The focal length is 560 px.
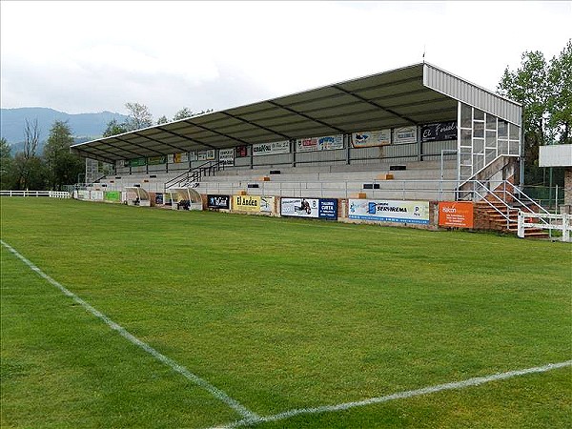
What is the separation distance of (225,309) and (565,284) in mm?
7131

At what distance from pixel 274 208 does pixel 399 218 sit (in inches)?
472

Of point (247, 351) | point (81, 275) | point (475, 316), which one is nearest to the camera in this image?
point (247, 351)

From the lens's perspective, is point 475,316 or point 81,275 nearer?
point 475,316

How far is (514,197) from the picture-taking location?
91.5ft

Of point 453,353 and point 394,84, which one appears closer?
point 453,353

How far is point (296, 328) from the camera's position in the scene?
7.56 metres

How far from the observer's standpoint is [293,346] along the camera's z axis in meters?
6.73

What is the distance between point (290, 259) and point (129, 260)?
4.06 meters

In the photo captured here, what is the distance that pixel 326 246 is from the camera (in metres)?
18.4

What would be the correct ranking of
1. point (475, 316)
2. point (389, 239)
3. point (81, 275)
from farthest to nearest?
point (389, 239), point (81, 275), point (475, 316)

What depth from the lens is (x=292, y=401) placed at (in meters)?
5.07

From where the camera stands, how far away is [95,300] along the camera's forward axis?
9.02 metres

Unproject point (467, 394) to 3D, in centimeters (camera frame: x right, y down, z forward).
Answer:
(171, 169, 531)

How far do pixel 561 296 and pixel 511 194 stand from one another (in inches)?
796

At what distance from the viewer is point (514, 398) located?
17.2ft

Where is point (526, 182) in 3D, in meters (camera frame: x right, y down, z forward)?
(15.44, -2.05, 36.16)

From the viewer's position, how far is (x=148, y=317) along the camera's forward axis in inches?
314

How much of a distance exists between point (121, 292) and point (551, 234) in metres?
20.5

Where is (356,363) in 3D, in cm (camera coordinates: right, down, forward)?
(76, 162, 612)

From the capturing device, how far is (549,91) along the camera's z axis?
60.3 metres

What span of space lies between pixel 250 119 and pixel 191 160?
75.5 feet

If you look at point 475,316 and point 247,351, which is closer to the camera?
point 247,351
